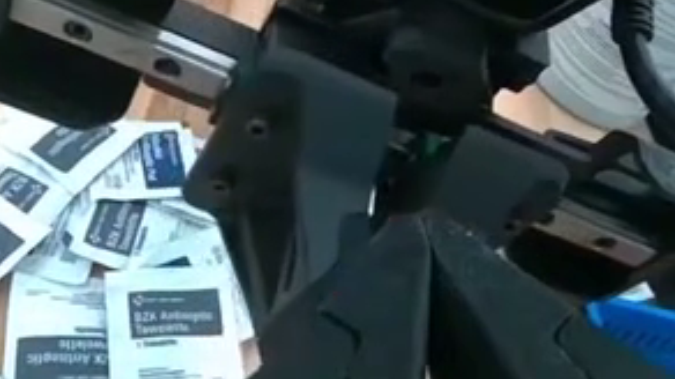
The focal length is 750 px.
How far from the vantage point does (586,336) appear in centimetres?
7.1

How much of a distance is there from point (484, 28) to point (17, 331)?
0.212 m

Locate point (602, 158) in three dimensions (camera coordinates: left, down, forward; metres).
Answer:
(-0.063, -0.008, 0.177)

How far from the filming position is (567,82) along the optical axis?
1.736ft

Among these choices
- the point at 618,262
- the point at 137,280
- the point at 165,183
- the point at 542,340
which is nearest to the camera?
the point at 542,340

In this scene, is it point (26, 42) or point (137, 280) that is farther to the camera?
point (137, 280)

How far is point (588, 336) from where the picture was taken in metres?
0.071

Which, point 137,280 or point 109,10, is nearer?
point 109,10

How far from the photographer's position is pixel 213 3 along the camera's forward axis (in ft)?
1.487

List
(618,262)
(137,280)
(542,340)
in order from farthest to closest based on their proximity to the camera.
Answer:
1. (137,280)
2. (618,262)
3. (542,340)

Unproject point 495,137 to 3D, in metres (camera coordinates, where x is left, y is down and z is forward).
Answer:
(-0.035, -0.012, 0.167)

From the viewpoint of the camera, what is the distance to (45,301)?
11.67 inches

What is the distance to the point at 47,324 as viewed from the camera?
29.1 centimetres

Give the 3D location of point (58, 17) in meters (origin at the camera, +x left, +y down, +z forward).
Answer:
(0.057, -0.035, 0.152)

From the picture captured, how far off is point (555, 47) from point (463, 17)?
1.296ft

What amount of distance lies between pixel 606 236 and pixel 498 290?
11.5 cm

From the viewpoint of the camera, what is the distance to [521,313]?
0.077m

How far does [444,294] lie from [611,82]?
471 millimetres

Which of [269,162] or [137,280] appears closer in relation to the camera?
[269,162]

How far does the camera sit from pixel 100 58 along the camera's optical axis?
0.166 meters

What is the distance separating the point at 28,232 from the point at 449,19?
0.707 ft

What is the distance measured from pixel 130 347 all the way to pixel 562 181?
0.193 meters

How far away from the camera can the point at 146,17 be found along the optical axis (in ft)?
0.505
